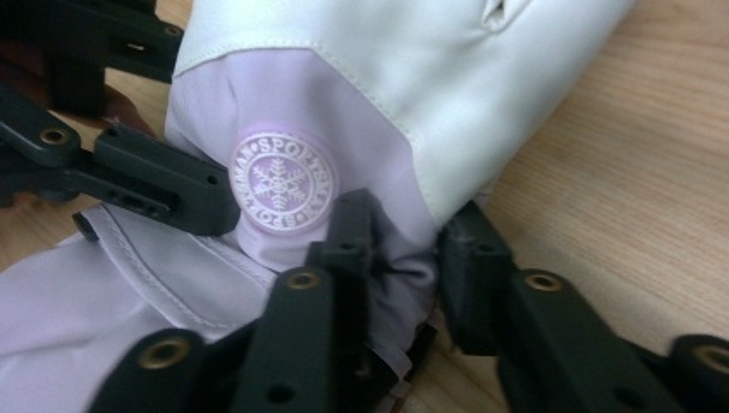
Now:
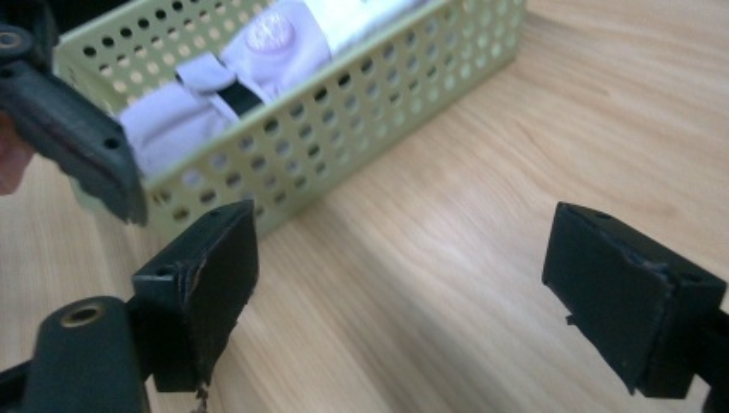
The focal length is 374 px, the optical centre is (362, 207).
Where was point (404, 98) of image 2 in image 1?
out of view
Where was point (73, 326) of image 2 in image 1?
on the gripper
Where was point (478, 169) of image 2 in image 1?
out of view
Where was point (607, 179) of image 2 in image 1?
out of view
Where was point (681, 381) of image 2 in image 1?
on the gripper
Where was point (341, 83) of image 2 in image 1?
out of view
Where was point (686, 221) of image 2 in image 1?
out of view
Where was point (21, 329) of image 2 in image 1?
out of view
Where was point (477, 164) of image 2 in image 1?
out of view
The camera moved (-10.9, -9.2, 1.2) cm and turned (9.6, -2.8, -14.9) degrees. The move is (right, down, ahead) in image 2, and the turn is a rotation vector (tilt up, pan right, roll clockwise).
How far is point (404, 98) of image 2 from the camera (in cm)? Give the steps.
Match in image 1: out of view, so can't triangulate
Depth ≈ 22.6 cm
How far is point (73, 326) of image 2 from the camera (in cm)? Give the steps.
Match in image 1: it moves with the camera, so can't triangulate
Depth ≈ 5.7 cm
